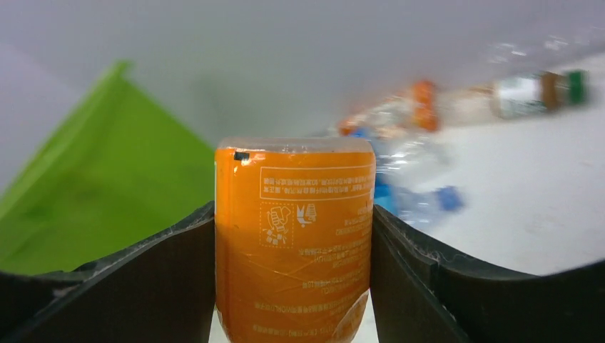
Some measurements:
> Depth difference? pixel (483,166) vs. the orange-labelled bottle near (294,236). No need to be exact. Tell me briefly.
33 centimeters.
> depth from camera for pixel (46,106)
No need to be exact. Answer in a sentence.
It's roughly 68 centimeters from the lens.
> Am I right that pixel (32,123) is closer to the camera than pixel (394,211), or not? (yes/no)
no
> Estimate the camera's range to pixel (599,108). No need to be exact. Tell me briefly.
37 centimeters.
> I'm checking: pixel (96,70) further than 30 centimeters from the camera? (yes/no)
yes
> What's the distance to pixel (300,239) from the camera position? No need to be exact. Tell me briefly.
Around 9 centimeters.
> How much distance lies between the orange-labelled bottle near (294,236) and pixel (394,211), point to point? No need to be exact. Tell me briefly.
roughly 38 centimeters
